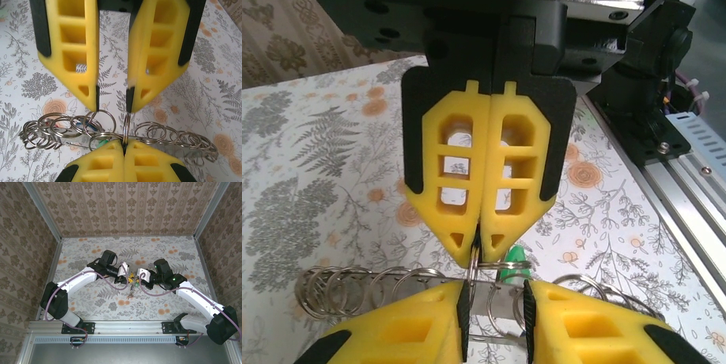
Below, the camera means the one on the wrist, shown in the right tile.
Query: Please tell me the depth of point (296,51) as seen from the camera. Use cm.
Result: Maybe 57.9 cm.
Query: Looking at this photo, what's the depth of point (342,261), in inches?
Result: Point (342,261) sits about 12.7 in away.
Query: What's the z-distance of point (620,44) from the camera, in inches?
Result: Close to 4.4 in.
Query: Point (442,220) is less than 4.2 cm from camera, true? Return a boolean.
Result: false
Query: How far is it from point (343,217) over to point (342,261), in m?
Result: Straight line: 0.056 m.
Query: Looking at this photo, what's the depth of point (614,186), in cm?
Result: About 34.3 cm from the camera.
